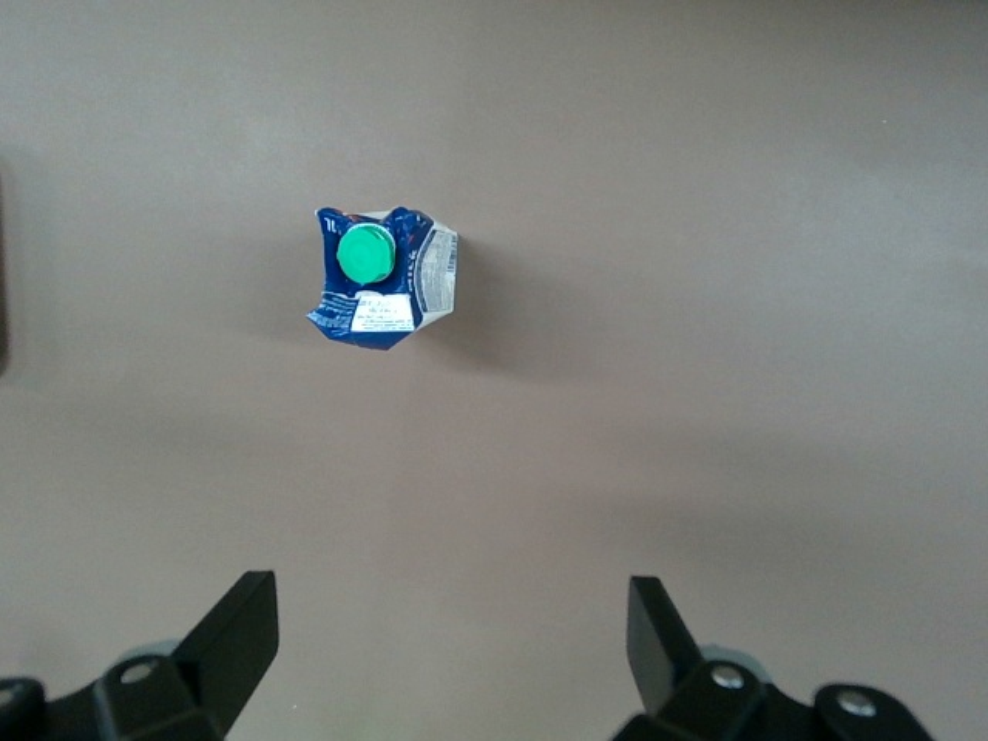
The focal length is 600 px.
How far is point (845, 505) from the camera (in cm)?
55.6
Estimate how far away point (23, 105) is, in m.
0.517
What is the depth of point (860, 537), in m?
0.561
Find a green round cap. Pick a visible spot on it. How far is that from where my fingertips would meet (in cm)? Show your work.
Where the fingertips would meet: at (458, 590), depth ≈ 16.4 cm
Green round cap: at (365, 253), depth ≈ 33.5 cm
Ahead = object depth - fingertip depth = 33.5 - 16.4 = 17.1 cm
Right of the fingertips ≈ -6.4 cm
Down from the fingertips ≈ -12.6 cm
Straight-line distance = √(ahead² + right² + down²) = √(17.1² + (-6.4)² + (-12.6)²) = 22.2 cm
